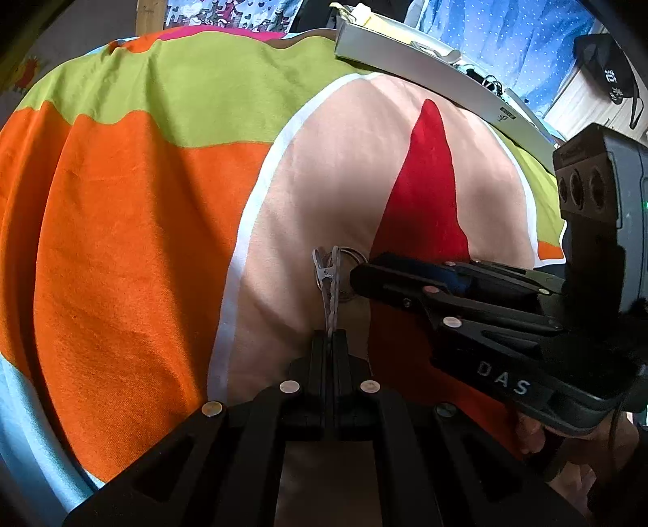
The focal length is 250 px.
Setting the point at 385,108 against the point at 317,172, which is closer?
the point at 317,172

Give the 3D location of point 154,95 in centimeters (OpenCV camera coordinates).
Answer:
(-14.6, -15.2, 13.4)

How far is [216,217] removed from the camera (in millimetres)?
128

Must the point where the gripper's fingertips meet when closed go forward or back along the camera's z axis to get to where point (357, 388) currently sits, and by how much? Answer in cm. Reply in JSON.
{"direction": "back", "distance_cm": 5.2}

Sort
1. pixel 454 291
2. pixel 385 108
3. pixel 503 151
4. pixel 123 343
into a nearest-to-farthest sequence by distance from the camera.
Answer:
pixel 123 343 < pixel 454 291 < pixel 385 108 < pixel 503 151

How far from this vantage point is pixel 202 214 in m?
0.125

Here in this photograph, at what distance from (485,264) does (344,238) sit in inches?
3.81

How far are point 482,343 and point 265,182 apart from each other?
128 mm

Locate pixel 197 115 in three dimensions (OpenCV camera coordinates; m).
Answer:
(-0.096, -0.118, 0.141)

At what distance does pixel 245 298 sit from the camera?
0.111 metres

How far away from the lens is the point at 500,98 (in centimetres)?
15.2

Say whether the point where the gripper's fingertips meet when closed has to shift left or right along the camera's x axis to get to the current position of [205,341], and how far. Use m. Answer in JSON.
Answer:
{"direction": "left", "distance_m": 0.043}

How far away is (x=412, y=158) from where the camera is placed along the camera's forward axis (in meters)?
0.164

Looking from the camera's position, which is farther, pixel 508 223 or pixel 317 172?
pixel 508 223

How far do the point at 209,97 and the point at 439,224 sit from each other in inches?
8.06

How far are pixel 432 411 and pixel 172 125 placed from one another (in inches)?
9.04

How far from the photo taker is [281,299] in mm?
123

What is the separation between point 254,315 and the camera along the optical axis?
0.107 m

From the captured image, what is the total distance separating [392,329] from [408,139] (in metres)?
0.140

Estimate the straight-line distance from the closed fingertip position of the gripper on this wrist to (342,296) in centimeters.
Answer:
2.4

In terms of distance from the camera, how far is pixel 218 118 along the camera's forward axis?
0.455 ft

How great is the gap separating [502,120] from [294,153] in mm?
233

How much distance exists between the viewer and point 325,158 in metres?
0.140

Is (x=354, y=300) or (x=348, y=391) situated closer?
(x=348, y=391)

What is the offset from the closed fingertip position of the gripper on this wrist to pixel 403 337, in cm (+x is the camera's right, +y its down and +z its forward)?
(4.6, 0.3, 0.7)

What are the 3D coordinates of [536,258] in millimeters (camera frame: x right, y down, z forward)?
(223, -16, 191)

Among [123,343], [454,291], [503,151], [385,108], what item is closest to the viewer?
[123,343]
